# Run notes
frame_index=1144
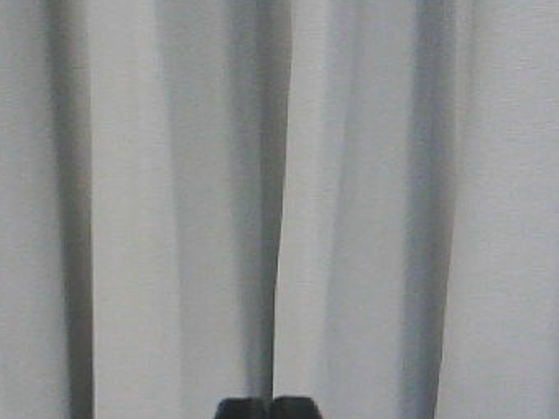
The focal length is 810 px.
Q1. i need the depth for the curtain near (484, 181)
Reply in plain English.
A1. Depth: 49.5 centimetres.

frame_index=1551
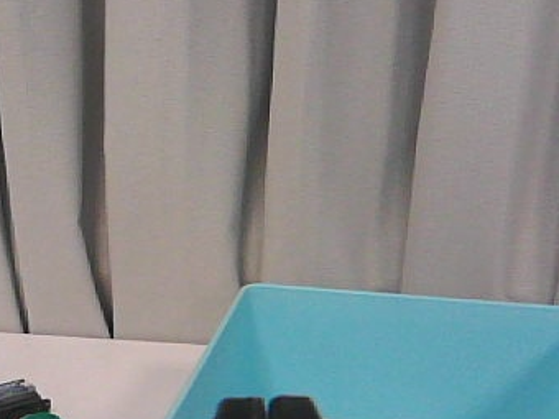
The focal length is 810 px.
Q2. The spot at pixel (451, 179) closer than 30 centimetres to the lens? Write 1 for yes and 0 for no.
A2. 0

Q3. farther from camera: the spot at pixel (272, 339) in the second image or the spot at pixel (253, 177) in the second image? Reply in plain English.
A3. The spot at pixel (253, 177) in the second image is more distant.

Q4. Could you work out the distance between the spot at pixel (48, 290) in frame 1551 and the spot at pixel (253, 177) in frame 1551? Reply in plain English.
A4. Estimated: 20.8 centimetres.

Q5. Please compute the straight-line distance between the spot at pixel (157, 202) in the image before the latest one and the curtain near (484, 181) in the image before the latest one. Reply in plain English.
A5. 20.0 centimetres or so.

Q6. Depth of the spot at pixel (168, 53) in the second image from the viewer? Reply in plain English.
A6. Close to 60.7 centimetres.

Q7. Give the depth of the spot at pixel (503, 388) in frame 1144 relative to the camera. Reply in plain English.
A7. I'd estimate 52.9 centimetres.

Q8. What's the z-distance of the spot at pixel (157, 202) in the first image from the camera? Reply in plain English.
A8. Close to 49.8 centimetres.

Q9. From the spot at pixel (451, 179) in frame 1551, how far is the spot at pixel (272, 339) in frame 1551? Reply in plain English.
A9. ~18.5 centimetres

